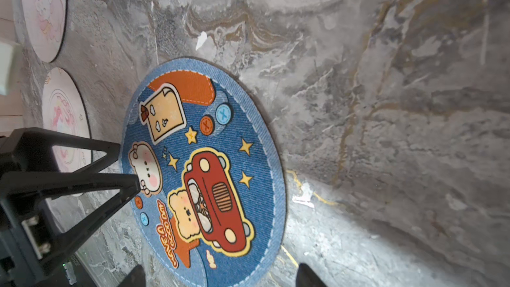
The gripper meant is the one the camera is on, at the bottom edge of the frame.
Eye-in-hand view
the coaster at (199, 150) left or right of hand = Left
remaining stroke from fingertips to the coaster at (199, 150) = 88 millimetres
